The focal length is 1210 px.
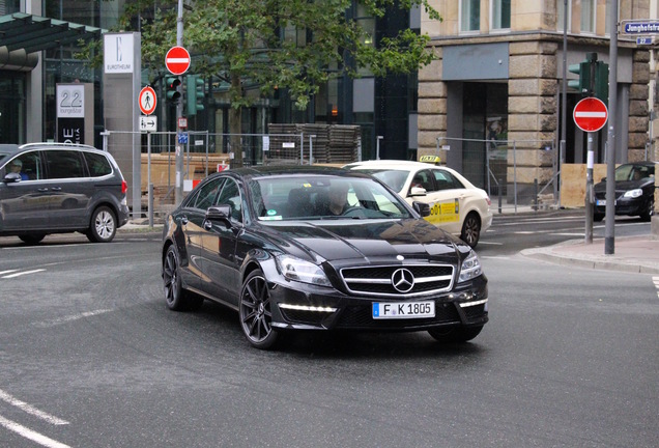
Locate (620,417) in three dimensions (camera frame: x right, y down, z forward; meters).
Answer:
(1.76, 1.17, 7.38)

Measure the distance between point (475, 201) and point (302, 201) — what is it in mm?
10824

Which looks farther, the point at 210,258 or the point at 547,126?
the point at 547,126

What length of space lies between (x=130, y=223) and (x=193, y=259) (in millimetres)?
17395

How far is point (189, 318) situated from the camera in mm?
11742

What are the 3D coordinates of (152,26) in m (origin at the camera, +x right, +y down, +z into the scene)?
(-5.16, -5.76, 35.47)

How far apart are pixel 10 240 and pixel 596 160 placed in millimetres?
25754

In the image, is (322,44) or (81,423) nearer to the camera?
(81,423)

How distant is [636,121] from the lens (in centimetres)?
4241

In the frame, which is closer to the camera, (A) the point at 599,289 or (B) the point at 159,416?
(B) the point at 159,416

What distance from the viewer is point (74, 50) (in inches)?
1665

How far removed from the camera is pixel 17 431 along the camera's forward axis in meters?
6.94

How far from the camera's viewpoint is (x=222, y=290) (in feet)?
35.4

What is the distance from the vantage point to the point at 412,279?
9.30 m

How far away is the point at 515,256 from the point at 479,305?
10994 millimetres

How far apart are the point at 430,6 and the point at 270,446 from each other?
31860mm

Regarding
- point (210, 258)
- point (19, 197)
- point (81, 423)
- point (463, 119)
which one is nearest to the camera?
point (81, 423)

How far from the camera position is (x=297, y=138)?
3419 cm

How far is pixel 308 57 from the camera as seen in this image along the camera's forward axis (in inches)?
1342

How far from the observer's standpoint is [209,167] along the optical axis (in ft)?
104

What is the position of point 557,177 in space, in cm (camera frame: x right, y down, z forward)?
(731, -148, 3888)

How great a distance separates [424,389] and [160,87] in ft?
121

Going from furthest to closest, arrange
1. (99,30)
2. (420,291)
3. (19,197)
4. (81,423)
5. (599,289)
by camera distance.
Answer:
1. (99,30)
2. (19,197)
3. (599,289)
4. (420,291)
5. (81,423)
